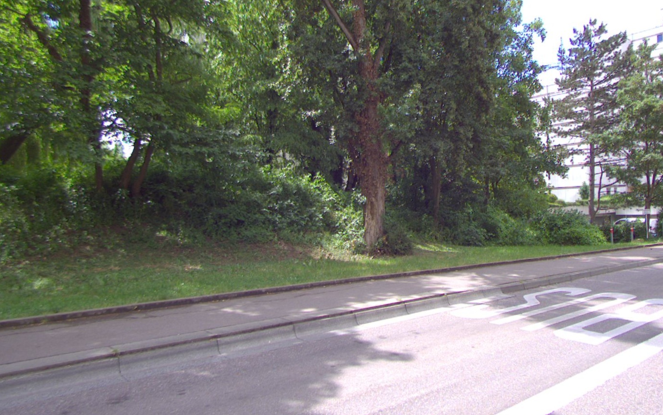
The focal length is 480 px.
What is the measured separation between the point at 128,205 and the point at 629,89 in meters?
22.6

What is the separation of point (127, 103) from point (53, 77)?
1973 mm

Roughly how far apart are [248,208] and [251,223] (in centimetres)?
68

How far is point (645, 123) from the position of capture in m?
23.1

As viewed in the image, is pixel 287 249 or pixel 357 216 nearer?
pixel 287 249

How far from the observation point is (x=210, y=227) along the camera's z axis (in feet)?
43.3

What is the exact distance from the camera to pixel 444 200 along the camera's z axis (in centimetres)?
2126

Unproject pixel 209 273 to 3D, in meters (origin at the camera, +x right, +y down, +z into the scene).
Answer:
(-2.38, 1.24, 9.50)

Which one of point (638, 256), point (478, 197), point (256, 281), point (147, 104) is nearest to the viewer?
point (256, 281)

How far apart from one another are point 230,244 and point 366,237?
12.6 ft

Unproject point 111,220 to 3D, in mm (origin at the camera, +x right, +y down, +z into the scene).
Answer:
(-5625, 314, 12524)

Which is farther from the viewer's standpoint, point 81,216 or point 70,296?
point 81,216

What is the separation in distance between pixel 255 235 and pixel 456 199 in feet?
36.6

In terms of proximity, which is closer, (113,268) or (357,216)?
(113,268)

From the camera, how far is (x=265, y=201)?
15.0 m

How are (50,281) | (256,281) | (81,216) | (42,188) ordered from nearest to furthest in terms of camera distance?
(256,281) → (50,281) → (81,216) → (42,188)

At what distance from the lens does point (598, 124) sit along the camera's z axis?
28526mm

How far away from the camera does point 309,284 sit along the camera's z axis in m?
8.38

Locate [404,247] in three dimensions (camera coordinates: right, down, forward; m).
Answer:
(2.04, 1.09, 13.39)

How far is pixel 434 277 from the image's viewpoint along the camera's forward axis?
948 cm

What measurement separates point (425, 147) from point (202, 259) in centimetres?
665

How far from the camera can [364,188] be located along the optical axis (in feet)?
44.0

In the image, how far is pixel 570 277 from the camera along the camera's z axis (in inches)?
404
